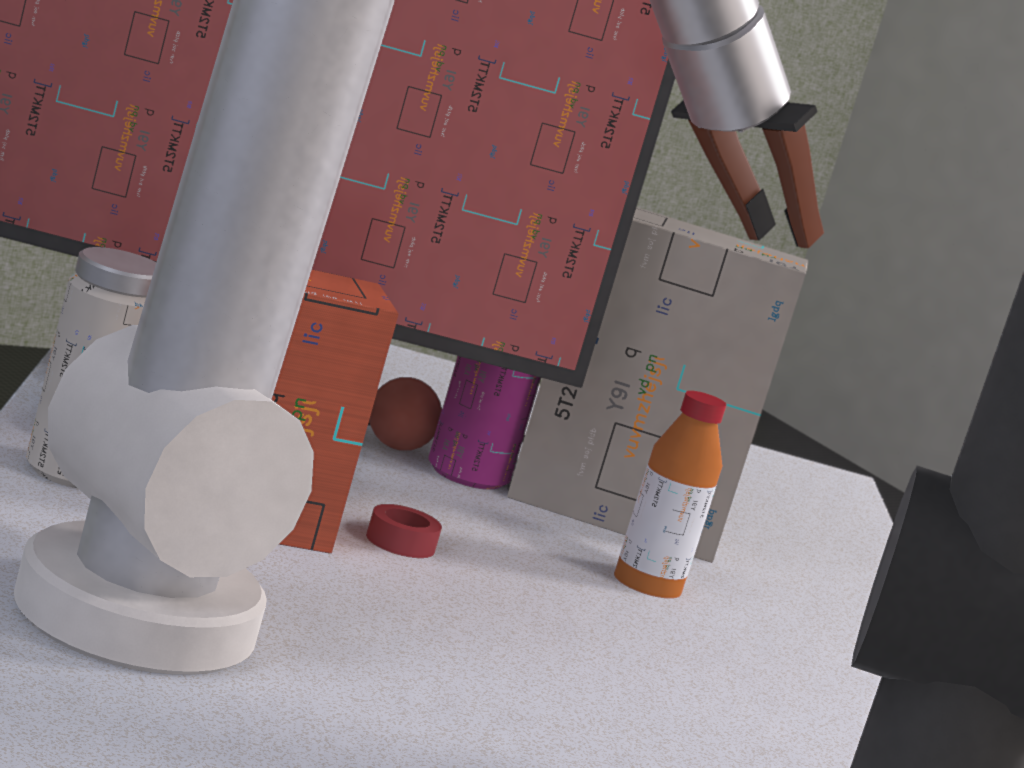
### How far is the ball at <405, 413> beyond the spot at pixel <379, 663> as seen from the camera, in feet?
1.3

### Give me the range from the camera to the bottle at <673, 500>. Measure in feet.
5.5

### Quick one: depth of the jar at <482, 424>, in feet?
6.0

### Judge whether the spot at pixel <154, 133> lies more than 10 ft away from the camera.
No

### Could you work out the distance between the ball at <405, 413> and the spot at pixel <376, 561>, in feet?
0.8

